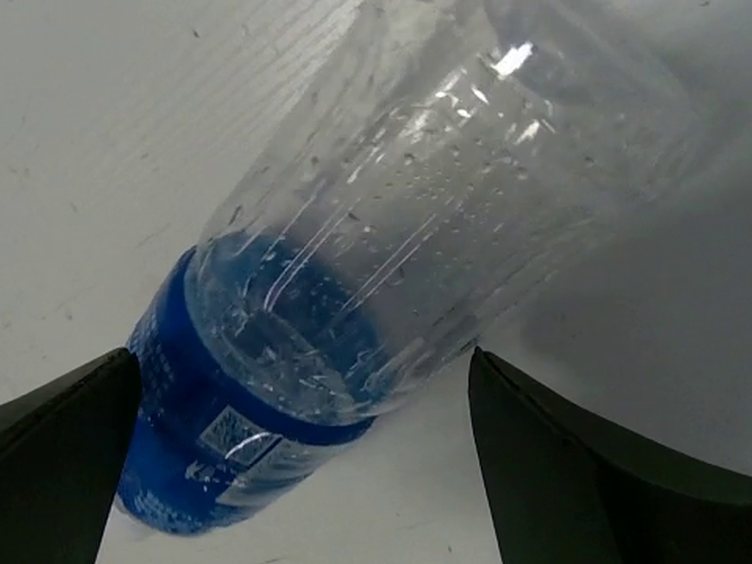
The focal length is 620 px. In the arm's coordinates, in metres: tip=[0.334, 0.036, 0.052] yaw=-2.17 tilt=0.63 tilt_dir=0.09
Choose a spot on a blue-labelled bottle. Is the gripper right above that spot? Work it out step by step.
Blue-labelled bottle: pixel (345, 290)
Going straight down, the gripper lands at: (303, 365)
Offset right in the picture: about 0.005 m
Offset up in the picture: about 0.014 m
Picture right, in the arm's axes = (cos(yaw), sin(yaw)) = (cos(-2.17), sin(-2.17)) = (-0.564, -0.826)
Picture up, in the arm's axes = (-sin(yaw), cos(yaw)) = (0.826, -0.564)
Move = offset right * picture right + offset up * picture up = 0.005 * (-0.564, -0.826) + 0.014 * (0.826, -0.564) = (0.009, -0.012) m
Target = tip + move = (0.334, 0.036) + (0.009, -0.012) = (0.343, 0.024) m
Length of the move = sqrt(0.009^2 + (-0.012)^2) = 0.015 m
Lined up (within 0.02 m)? 0.015 < 0.02, so yes
